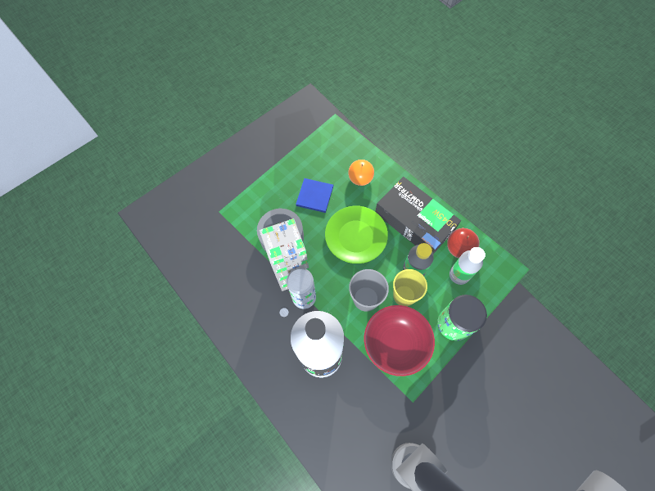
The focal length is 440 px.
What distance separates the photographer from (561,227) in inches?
77.17

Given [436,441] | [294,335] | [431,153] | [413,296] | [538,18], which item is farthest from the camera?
[538,18]

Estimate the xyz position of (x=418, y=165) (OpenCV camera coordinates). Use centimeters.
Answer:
(43.0, -37.6, 208.8)

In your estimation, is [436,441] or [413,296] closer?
[436,441]

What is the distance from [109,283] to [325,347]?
5.017 ft

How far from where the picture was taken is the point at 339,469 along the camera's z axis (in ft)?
2.837

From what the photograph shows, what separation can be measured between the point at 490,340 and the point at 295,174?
1.953ft

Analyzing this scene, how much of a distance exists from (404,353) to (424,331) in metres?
0.064

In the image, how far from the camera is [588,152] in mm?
2099

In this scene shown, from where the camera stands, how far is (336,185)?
1.094 meters

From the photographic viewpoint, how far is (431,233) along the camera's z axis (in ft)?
3.230

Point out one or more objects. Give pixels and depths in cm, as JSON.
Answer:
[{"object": "can", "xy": [462, 317], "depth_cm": 85.8}, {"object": "tile", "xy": [314, 195], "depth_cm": 107.4}, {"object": "box", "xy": [284, 250], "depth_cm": 82.3}, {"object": "plate", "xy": [356, 234], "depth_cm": 104.1}]

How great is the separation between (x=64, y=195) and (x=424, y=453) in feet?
6.549

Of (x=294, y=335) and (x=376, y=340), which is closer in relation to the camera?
(x=294, y=335)

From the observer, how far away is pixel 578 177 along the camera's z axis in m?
2.052

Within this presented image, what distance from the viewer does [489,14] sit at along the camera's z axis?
2.430 m

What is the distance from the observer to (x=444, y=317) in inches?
35.30

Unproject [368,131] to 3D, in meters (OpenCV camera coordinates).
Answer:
(0.202, -0.557, 2.163)
